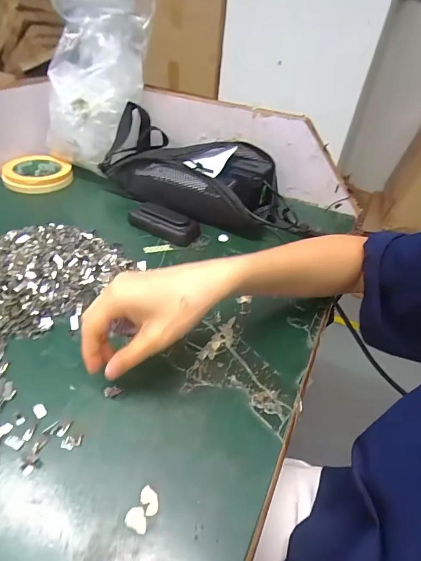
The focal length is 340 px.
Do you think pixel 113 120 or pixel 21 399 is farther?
pixel 113 120

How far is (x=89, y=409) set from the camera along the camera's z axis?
0.943ft

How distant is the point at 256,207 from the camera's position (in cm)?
55.0

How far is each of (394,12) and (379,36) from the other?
13.3 cm

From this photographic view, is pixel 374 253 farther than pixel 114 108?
No

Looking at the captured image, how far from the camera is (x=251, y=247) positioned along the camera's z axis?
1.655ft

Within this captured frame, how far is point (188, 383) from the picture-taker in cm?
31.6

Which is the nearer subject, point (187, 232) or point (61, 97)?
point (187, 232)

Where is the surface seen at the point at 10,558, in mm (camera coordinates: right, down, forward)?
(-123, 171, 212)

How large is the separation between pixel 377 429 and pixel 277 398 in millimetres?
83

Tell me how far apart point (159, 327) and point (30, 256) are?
8.77 inches

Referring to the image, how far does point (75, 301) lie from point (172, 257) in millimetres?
141

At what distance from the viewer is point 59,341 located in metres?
0.342

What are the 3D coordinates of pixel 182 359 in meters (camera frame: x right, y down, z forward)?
(-0.027, 0.077, 0.335)

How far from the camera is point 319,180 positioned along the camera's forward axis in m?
0.580

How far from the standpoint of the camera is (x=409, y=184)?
1264mm

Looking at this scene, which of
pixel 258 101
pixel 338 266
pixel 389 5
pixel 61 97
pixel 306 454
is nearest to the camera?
pixel 338 266

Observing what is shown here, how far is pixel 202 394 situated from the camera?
30.8cm

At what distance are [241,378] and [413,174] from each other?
49.38 inches

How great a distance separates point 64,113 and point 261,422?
540 mm

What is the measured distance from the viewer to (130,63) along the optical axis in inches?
21.39

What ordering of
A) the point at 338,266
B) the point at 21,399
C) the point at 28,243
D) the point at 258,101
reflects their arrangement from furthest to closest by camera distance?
the point at 258,101 → the point at 28,243 → the point at 338,266 → the point at 21,399

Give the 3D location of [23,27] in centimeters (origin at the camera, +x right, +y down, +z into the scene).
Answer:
(-97.4, -131.8, 179.5)
